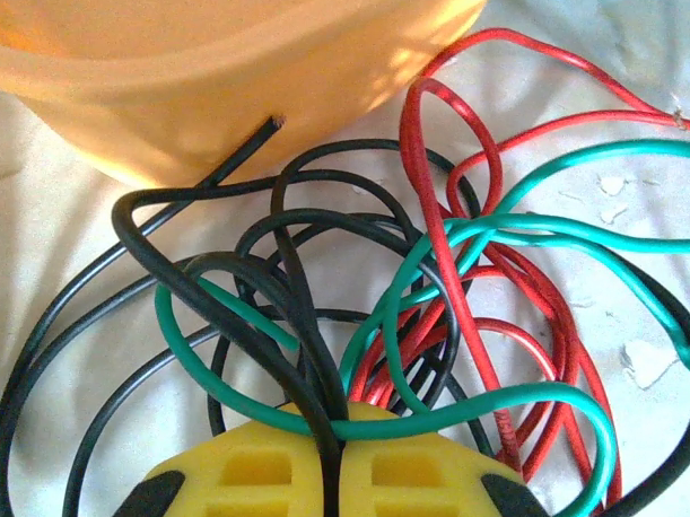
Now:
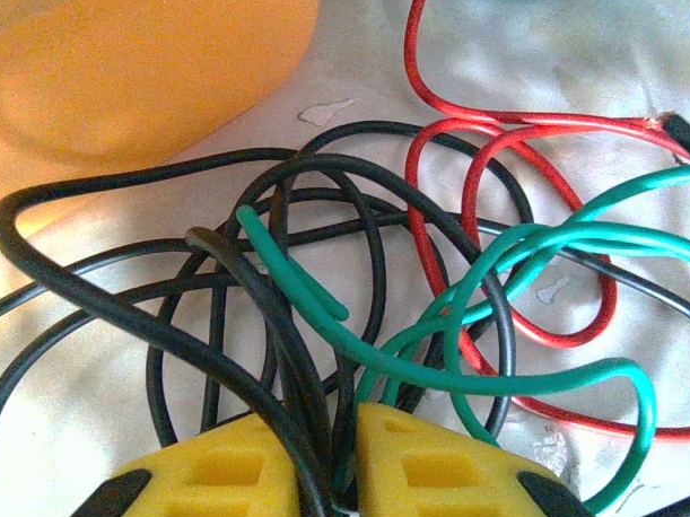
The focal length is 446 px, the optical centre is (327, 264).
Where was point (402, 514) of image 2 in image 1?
on the gripper
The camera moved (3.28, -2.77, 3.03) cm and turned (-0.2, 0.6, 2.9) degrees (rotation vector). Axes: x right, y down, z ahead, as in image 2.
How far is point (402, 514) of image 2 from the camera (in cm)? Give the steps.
In image 1: it moves with the camera, so can't triangulate
Estimated depth: about 5.5 cm
